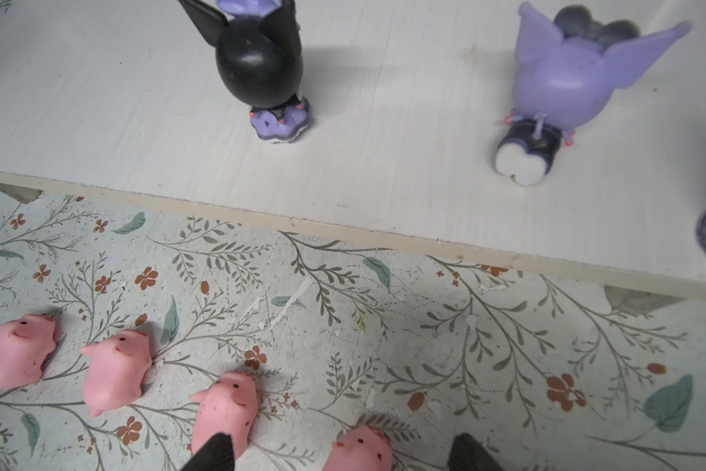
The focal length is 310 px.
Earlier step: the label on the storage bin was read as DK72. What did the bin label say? DK72
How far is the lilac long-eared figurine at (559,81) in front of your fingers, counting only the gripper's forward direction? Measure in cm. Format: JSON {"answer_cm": 7.5}
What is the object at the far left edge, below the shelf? A pink pig figurine
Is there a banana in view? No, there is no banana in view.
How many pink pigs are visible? Four
